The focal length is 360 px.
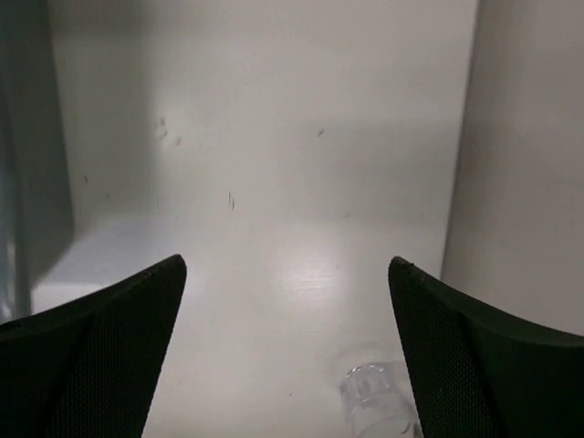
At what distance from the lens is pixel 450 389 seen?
0.088 meters

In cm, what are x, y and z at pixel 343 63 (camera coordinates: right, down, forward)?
(4.2, -14.8, 34.5)

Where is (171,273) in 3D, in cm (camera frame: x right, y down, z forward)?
(-4.7, 2.1, 13.1)

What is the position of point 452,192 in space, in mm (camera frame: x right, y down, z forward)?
(167, -26, 393)

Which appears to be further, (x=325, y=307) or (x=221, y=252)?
(x=325, y=307)

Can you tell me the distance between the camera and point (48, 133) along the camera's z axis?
31.0 cm

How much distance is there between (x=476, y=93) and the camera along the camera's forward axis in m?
0.362

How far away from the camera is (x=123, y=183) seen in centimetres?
34.8

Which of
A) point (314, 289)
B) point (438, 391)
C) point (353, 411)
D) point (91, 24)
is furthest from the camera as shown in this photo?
point (353, 411)

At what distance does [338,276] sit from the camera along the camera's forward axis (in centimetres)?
40.0

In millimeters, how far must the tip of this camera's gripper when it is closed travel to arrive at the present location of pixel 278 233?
229

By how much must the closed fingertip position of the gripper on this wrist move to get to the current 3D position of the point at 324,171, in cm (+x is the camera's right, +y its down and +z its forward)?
(3.1, -6.5, 21.7)

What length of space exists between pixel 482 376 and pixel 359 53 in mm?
332

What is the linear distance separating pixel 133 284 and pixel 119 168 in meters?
0.275

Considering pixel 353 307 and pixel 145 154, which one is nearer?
pixel 145 154

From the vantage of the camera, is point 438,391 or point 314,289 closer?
point 438,391

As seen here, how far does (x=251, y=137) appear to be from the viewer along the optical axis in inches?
13.68

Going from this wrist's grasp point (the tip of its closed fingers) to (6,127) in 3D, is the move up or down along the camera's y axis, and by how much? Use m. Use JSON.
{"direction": "up", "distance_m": 0.075}

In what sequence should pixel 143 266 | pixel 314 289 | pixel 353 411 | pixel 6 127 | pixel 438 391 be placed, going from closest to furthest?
pixel 438 391
pixel 6 127
pixel 143 266
pixel 314 289
pixel 353 411

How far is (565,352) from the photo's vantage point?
0.049 m

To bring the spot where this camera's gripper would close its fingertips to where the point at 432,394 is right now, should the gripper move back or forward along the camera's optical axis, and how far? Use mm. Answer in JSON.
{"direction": "back", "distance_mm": 51}

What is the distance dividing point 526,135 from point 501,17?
0.393 ft

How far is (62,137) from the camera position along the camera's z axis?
12.88 inches

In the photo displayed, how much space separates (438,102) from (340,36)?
120 millimetres

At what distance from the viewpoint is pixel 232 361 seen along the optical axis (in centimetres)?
41.3

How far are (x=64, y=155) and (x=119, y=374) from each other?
0.308 meters

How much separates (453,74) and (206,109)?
247 millimetres
